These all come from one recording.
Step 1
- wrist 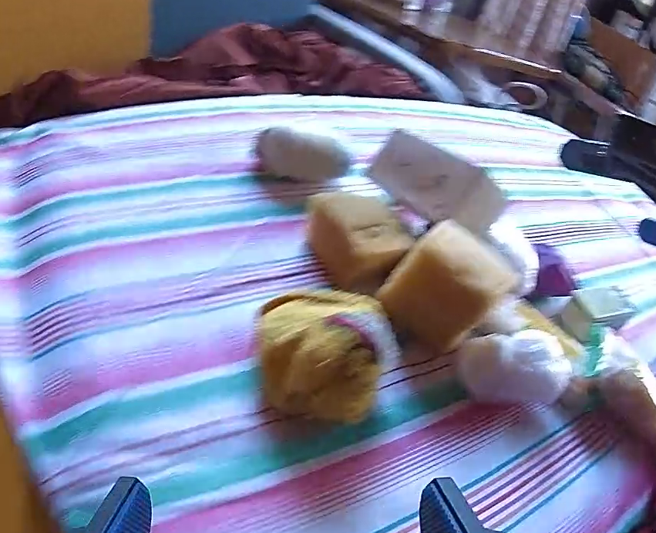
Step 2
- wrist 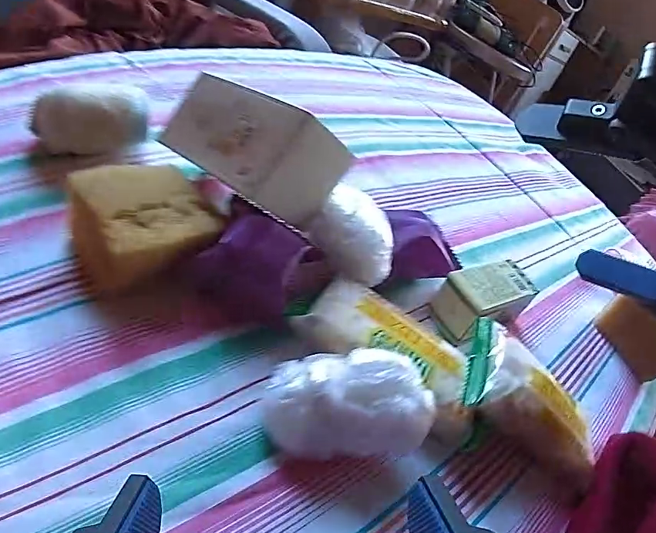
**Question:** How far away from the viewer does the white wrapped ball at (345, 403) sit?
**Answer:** 16.9 cm

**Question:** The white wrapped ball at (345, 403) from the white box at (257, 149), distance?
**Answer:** 12.6 cm

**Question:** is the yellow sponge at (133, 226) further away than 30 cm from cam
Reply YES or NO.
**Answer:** NO

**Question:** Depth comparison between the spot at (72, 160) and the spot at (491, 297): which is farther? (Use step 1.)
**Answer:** The spot at (72, 160)

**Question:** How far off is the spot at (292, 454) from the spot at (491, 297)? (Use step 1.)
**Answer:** 12.7 cm

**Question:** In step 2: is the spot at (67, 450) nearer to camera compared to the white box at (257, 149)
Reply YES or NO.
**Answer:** YES

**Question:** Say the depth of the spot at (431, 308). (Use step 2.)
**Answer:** 27.8 cm

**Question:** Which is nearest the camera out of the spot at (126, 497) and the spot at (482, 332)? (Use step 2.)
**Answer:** The spot at (126, 497)

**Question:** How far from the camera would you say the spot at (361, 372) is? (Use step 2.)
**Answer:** 17.5 cm

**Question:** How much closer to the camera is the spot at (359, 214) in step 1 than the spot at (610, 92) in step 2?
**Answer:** 195.3 cm

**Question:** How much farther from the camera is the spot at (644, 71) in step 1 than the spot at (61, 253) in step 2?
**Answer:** 146.4 cm

